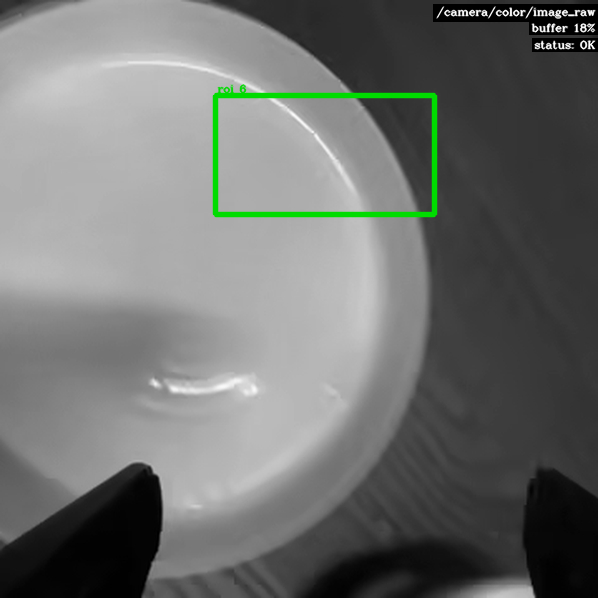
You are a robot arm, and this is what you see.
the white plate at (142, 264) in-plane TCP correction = Left: 7.0 centimetres / up: 0.0 centimetres.
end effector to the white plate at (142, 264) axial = 10.5 centimetres.
